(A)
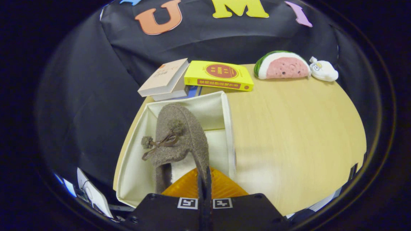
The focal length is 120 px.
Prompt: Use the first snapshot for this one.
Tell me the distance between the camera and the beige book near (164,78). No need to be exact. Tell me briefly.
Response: The camera is 44 centimetres from the beige book near (164,78).

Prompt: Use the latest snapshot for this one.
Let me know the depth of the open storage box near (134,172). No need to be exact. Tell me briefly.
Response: 17 centimetres from the camera.

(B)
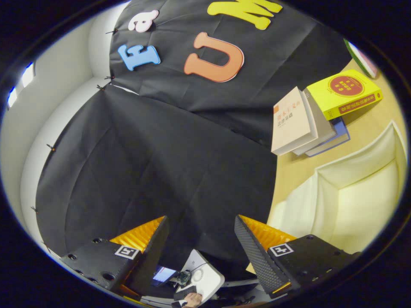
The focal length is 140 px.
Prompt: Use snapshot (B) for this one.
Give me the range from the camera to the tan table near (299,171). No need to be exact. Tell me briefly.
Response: Around 43 centimetres.

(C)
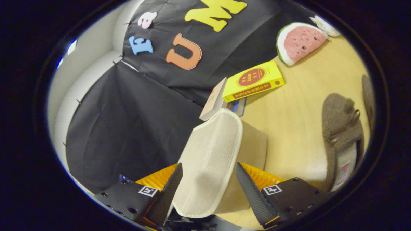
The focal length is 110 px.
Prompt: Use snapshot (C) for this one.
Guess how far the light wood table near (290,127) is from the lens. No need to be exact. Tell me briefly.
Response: 22 centimetres, roughly.

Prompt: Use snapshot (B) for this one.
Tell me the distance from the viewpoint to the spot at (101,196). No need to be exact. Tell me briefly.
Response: Estimated at 63 centimetres.

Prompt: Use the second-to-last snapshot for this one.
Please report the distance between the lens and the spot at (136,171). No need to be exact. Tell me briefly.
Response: The camera is 78 centimetres from the spot at (136,171).

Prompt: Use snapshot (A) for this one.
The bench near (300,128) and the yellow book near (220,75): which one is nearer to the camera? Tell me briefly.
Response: The bench is nearer.

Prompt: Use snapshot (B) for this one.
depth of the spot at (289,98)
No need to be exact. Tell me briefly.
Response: Maybe 46 centimetres.

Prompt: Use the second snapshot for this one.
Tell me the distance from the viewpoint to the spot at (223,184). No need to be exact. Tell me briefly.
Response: It's about 84 centimetres away.

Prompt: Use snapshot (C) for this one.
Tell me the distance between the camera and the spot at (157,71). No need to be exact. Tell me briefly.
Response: Looks like 98 centimetres.

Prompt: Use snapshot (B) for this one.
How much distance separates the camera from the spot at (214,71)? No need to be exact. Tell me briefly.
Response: Maybe 64 centimetres.

